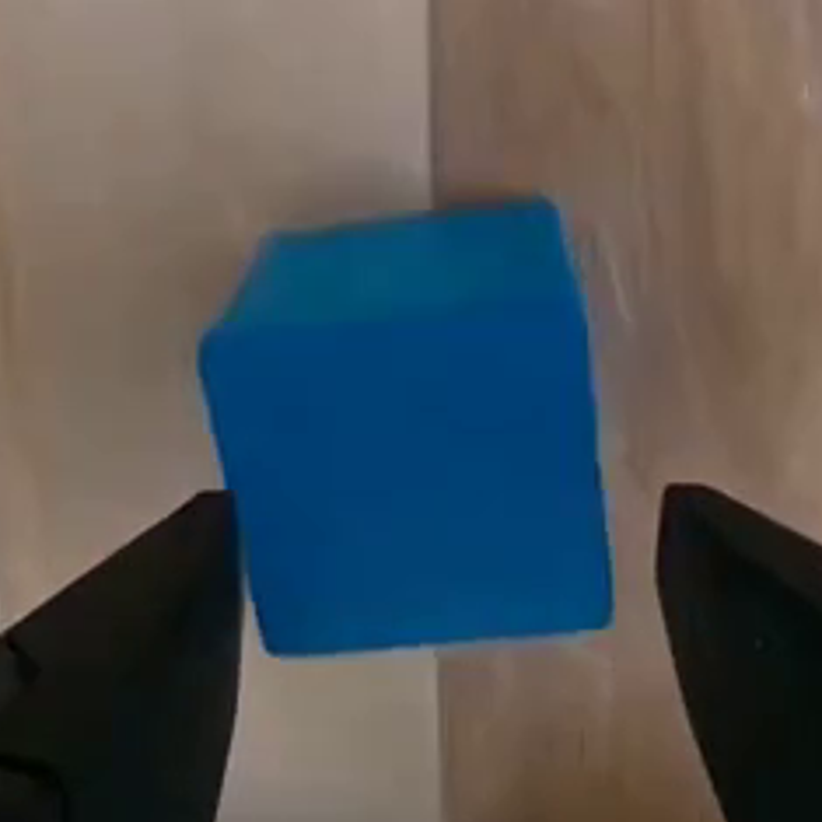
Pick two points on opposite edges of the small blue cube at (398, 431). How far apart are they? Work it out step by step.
True size ≈ 3.1 cm
Edge pixels: (219, 449), (591, 412)
Size in pixels = √((591 - 219)² + (449 - 412)²) = 374 px
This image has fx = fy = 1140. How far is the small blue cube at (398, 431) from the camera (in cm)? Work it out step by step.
Depth = focal length × true size / size in pixels = 1140 × 3.1 / 374 = 9.4 cm
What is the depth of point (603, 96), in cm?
11.0
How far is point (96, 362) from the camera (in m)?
0.13
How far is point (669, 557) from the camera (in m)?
0.10
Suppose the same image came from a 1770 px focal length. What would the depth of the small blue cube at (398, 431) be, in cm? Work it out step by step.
Depth = focal length × true size / size in pixels = 1770 × 3.1 / 374 = 14.7 cm
